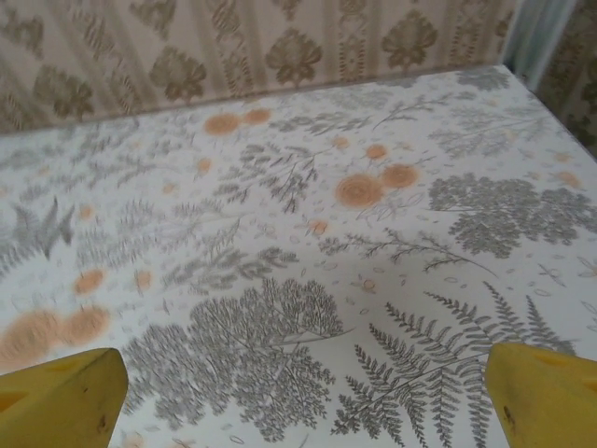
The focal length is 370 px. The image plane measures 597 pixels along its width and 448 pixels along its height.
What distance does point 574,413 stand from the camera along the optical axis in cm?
6.5

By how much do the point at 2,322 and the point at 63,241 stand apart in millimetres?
77

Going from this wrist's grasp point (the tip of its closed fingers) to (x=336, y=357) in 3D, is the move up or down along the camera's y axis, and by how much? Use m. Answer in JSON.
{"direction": "down", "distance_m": 0.051}

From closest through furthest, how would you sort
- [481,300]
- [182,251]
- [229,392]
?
[229,392]
[481,300]
[182,251]

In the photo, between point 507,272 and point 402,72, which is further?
point 402,72

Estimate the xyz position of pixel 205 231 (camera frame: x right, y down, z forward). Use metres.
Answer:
(-0.082, 0.006, 0.313)

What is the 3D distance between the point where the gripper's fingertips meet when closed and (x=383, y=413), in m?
0.15

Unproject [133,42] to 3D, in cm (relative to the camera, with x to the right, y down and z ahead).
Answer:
(-18.8, -20.4, 40.5)

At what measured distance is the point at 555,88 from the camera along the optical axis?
0.43m

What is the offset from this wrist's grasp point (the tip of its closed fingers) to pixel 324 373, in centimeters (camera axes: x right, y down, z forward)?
(1.3, 6.0, 13.8)

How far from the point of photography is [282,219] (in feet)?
1.03

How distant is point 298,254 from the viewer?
29.0cm

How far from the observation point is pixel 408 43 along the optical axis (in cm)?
44.5

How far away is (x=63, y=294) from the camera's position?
0.935ft

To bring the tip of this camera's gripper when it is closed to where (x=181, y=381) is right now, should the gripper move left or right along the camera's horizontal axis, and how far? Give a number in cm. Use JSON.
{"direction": "left", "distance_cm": 7.9}

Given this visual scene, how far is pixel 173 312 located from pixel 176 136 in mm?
214

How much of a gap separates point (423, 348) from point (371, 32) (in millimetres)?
364

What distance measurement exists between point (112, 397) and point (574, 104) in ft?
1.67

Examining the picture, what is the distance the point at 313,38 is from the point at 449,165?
0.734 feet

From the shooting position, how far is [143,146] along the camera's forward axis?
39.6cm

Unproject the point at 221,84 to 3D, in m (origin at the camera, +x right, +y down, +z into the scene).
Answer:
(-0.100, -0.175, 0.456)

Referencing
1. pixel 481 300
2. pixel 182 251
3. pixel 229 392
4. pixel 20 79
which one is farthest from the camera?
pixel 20 79

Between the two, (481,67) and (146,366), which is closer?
(146,366)

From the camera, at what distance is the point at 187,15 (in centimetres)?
39.1

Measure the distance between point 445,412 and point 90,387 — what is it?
0.657 ft

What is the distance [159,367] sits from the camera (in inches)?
9.55
